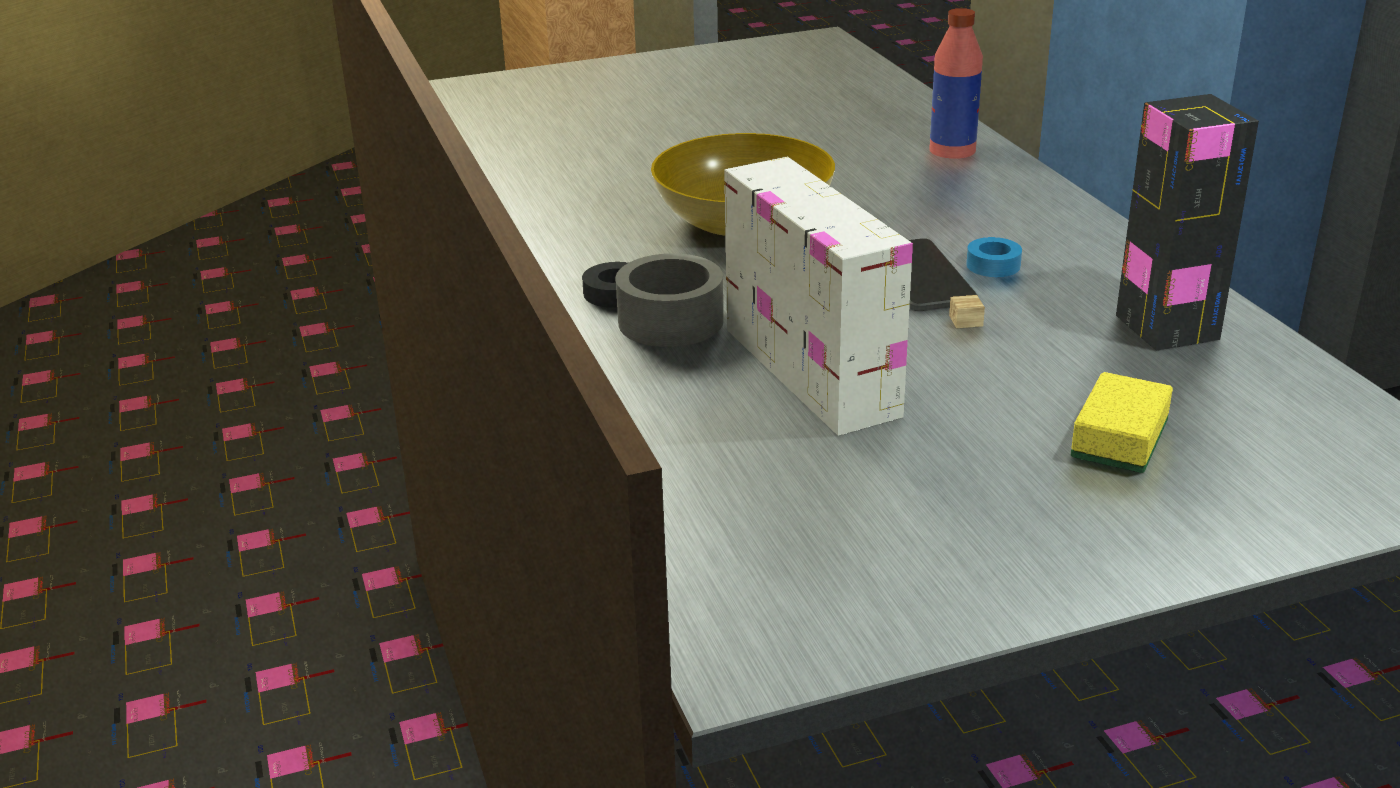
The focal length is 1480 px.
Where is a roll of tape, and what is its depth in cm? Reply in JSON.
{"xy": [673, 310], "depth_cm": 135.1}
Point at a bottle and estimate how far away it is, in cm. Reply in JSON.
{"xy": [956, 88], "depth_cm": 170.8}
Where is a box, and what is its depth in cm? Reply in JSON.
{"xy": [818, 292], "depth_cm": 120.0}
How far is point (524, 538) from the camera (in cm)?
122.1
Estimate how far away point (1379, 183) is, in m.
2.583
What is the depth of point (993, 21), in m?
3.333
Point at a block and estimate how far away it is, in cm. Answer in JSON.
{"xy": [966, 311], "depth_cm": 137.9}
